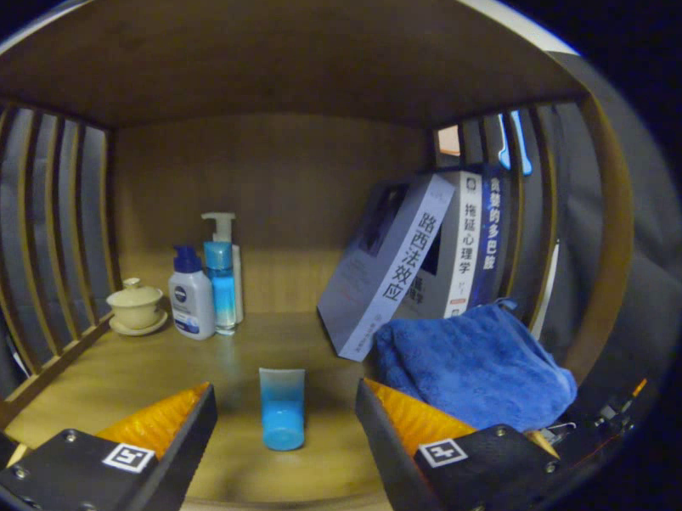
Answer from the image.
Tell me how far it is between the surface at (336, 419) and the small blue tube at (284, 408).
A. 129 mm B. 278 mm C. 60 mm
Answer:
C
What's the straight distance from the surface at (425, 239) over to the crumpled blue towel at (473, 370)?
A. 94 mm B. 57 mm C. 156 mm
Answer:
C
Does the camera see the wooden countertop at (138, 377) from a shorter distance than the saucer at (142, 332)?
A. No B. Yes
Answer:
B
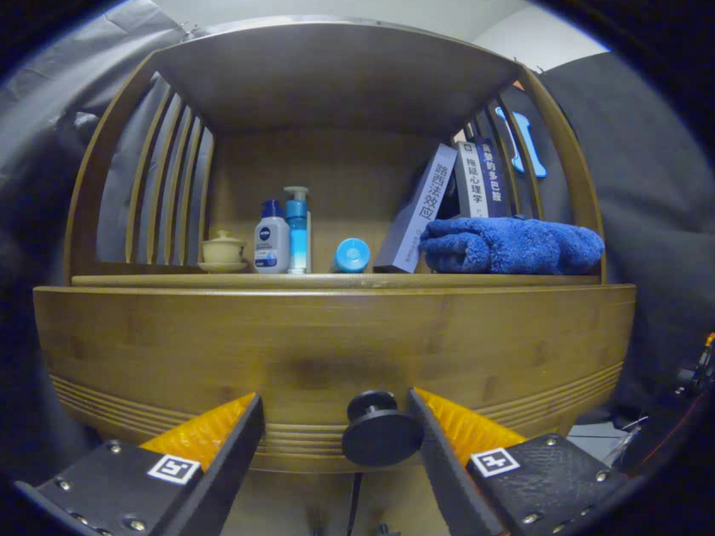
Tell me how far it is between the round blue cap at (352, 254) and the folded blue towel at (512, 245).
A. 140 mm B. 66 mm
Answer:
A
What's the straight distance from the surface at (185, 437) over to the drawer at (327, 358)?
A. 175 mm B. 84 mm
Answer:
B
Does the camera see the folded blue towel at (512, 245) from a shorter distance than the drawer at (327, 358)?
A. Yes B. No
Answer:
B
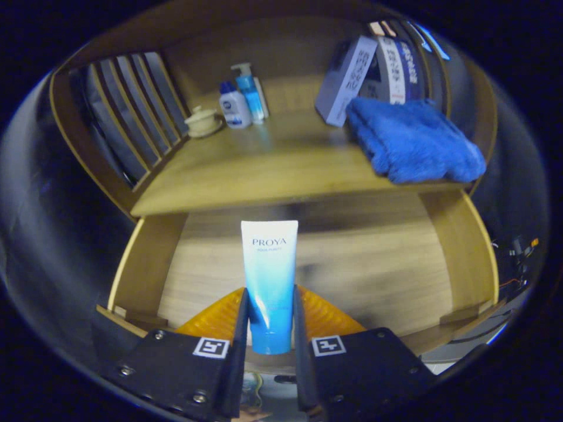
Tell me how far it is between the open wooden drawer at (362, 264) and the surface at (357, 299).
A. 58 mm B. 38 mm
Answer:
A
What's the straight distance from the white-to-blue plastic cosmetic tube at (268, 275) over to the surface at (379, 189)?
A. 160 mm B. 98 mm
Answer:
A
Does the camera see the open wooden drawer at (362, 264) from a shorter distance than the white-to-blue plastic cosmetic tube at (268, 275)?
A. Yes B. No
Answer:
B
